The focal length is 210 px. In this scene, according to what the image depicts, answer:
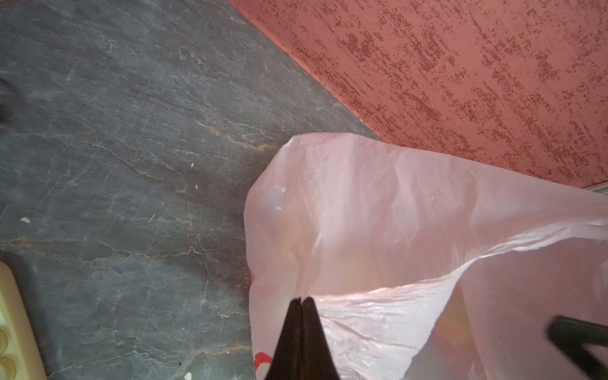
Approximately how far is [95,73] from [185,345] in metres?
0.304

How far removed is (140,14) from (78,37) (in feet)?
0.328

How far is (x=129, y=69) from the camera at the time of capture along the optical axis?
0.279m

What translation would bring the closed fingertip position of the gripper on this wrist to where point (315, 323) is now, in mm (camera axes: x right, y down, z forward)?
(6, -5, -16)

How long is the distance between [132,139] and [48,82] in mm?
90

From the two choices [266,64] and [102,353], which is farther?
[266,64]

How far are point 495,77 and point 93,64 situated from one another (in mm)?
709

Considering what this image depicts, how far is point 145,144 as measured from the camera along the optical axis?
25.6 cm

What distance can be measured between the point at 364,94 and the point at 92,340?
619 mm

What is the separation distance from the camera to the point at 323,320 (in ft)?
0.345

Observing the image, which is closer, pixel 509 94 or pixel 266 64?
pixel 266 64

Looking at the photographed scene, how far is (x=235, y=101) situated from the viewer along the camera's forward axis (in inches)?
14.22

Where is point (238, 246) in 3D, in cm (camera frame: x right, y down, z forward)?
(-7.9, 6.8, 27.1)

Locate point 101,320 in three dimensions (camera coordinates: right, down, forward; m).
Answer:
(-0.171, 0.105, 0.182)

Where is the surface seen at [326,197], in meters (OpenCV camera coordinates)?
(0.024, 0.007, 0.199)

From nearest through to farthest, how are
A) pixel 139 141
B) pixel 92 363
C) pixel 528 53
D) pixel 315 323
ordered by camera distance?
pixel 315 323
pixel 92 363
pixel 139 141
pixel 528 53

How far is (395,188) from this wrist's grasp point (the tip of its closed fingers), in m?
0.136

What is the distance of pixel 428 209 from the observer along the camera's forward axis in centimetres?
16.5

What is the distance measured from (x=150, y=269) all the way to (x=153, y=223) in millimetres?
45

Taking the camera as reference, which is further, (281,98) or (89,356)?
(281,98)

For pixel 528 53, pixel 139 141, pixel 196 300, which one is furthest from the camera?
pixel 528 53

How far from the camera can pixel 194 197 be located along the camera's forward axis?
0.866ft

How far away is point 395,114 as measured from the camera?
1.907 feet

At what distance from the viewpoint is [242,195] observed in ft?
0.989

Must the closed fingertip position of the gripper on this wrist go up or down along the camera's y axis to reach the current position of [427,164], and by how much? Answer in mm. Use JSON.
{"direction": "up", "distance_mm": 72}

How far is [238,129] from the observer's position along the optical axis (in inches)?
13.45

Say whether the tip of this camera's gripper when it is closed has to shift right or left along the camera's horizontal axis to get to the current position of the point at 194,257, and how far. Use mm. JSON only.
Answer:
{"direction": "left", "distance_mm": 119}
